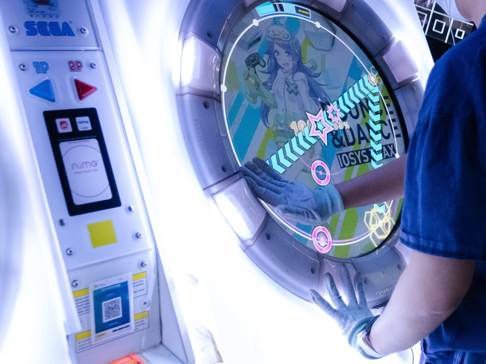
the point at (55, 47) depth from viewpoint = 1.31 metres.
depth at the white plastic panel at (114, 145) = 1.32 metres.
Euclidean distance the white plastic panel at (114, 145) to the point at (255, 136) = 0.30 metres.
